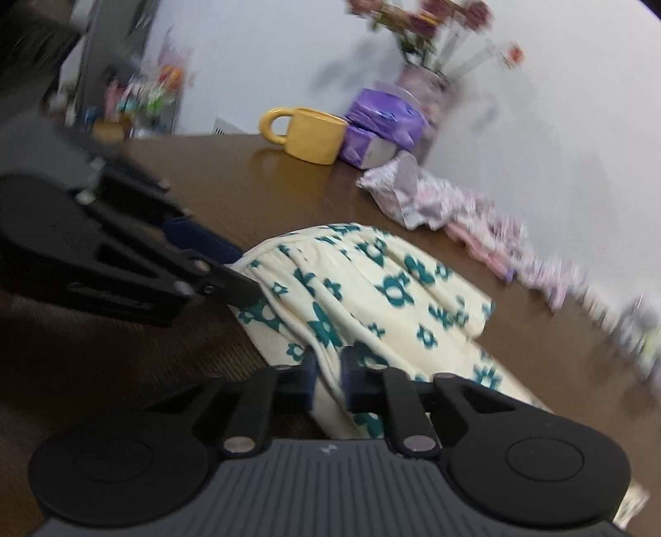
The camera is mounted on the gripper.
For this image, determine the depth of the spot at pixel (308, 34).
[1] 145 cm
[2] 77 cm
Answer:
[2]
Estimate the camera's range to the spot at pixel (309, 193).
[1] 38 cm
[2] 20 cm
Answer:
[1]
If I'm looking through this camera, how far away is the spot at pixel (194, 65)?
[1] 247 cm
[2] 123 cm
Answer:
[2]
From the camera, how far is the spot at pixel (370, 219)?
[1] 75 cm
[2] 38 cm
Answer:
[2]
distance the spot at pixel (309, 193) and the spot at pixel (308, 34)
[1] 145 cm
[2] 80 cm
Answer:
[2]
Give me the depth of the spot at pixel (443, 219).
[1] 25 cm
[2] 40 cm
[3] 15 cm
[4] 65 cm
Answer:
[2]
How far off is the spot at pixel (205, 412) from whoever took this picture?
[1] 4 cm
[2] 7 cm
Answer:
[2]
